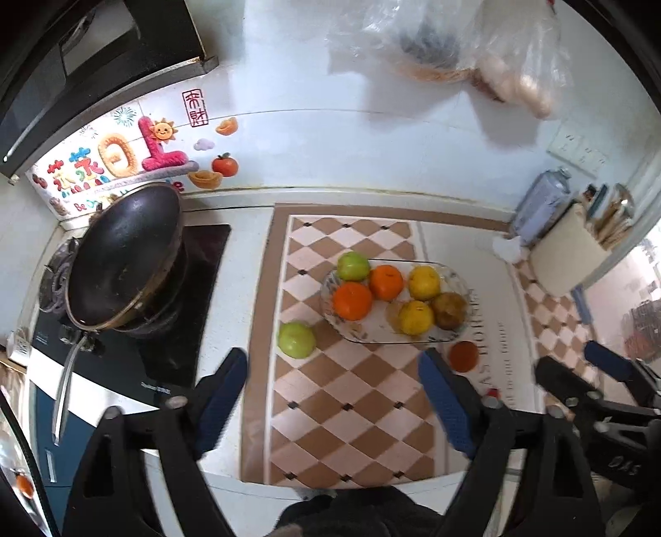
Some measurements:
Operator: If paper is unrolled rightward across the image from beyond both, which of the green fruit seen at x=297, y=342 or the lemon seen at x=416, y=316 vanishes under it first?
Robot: The green fruit.
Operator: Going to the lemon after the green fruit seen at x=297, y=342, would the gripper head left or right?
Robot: Right.
